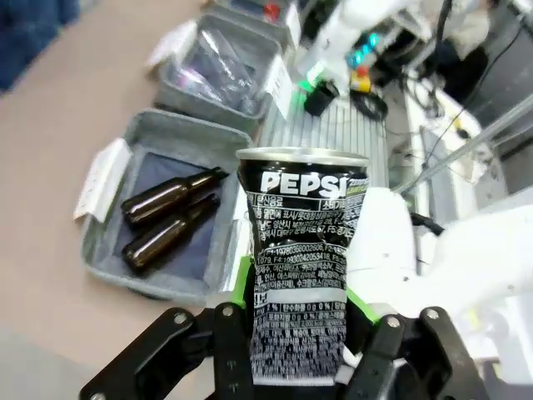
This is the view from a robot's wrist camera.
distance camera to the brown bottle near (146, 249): 44 centimeters
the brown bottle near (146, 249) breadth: 5 centimeters
